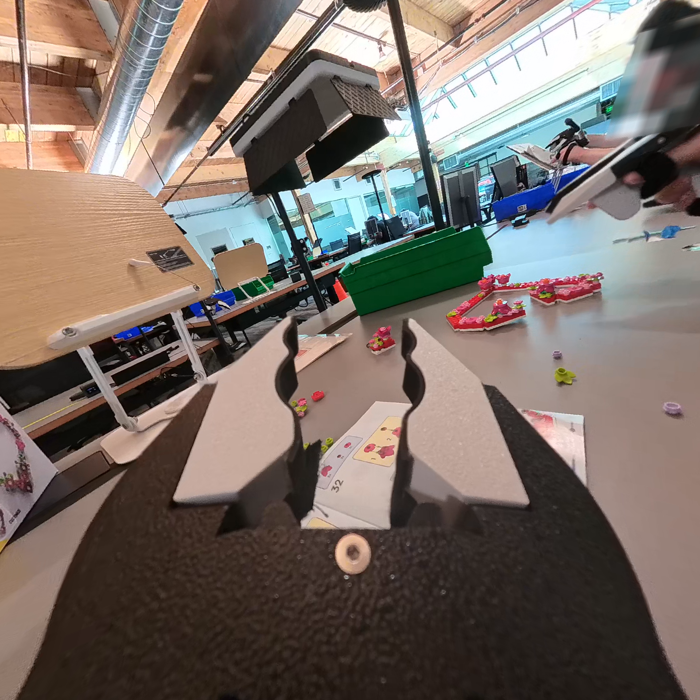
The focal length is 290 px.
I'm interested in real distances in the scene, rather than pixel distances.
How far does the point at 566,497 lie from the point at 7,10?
417.2 cm

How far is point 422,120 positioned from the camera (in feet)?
4.634

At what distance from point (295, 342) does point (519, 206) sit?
6.289 ft

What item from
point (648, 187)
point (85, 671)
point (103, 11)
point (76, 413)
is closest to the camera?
point (85, 671)

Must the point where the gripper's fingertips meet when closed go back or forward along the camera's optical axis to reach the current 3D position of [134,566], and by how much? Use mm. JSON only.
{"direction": "back", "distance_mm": 101}

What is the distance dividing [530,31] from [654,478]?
7.609 metres

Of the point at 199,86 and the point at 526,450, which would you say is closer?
the point at 526,450

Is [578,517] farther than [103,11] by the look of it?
No

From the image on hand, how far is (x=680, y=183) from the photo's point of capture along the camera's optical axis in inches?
11.53

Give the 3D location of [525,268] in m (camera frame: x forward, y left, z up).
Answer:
(0.560, -0.335, 0.155)

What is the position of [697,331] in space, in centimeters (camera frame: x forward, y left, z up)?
(24.4, -28.9, 1.6)

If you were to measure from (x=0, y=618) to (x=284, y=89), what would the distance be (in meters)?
0.700

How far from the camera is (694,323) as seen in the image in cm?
25.5

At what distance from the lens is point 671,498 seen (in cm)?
14.2

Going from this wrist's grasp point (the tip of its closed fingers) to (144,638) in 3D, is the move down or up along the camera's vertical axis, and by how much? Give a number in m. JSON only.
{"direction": "down", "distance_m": 0.055}

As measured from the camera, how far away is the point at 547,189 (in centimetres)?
151.7

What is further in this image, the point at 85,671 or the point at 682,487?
the point at 682,487

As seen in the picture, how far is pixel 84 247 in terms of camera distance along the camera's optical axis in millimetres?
397

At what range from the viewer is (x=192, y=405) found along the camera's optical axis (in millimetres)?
84

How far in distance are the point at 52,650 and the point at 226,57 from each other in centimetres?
345.7

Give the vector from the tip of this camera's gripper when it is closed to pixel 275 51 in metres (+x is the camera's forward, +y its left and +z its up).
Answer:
(3.601, 0.953, 3.804)

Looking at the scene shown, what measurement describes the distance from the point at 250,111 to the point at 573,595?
5469 millimetres

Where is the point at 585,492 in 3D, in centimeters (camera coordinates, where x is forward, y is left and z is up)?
(6.3, -5.1, -3.1)

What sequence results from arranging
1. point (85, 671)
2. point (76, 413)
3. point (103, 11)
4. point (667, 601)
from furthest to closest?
1. point (103, 11)
2. point (76, 413)
3. point (667, 601)
4. point (85, 671)

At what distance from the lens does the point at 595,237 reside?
70.6 cm

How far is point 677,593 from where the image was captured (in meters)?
0.113

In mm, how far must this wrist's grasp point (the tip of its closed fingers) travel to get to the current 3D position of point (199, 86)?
3763
